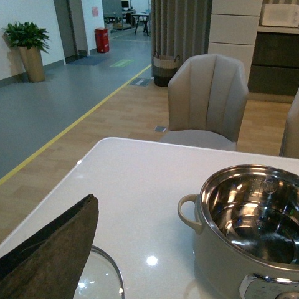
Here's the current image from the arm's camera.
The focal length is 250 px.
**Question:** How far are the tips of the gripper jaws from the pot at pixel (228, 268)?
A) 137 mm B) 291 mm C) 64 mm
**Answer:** B)

